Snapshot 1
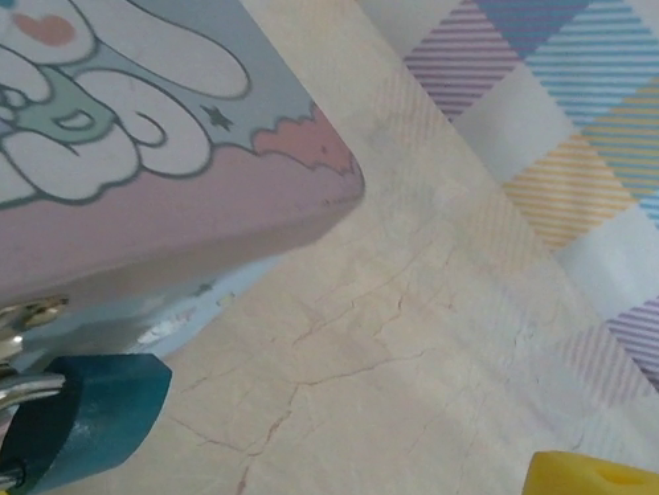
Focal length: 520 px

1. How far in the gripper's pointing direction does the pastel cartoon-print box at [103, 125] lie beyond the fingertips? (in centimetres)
0.7 cm
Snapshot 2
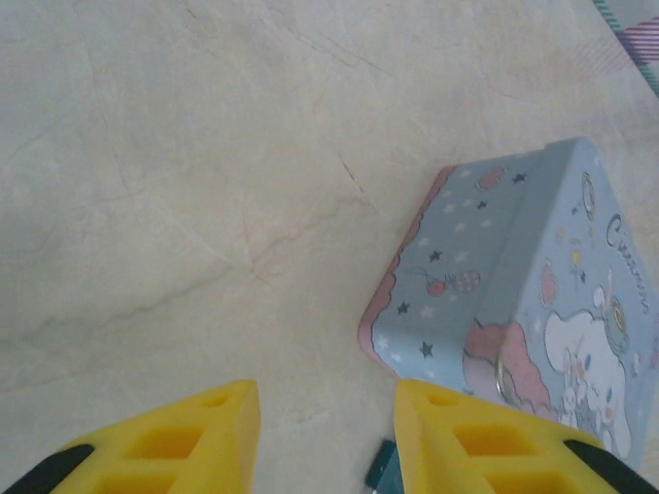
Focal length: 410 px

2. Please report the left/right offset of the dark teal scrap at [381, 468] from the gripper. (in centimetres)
2.8 cm right
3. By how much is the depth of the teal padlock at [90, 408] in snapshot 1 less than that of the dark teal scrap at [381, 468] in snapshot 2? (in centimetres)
11.6 cm
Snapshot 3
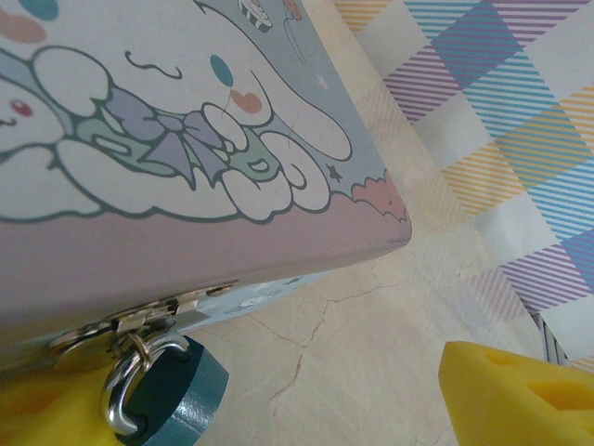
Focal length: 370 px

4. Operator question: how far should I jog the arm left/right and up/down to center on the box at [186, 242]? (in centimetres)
1.5 cm left and 4.8 cm up
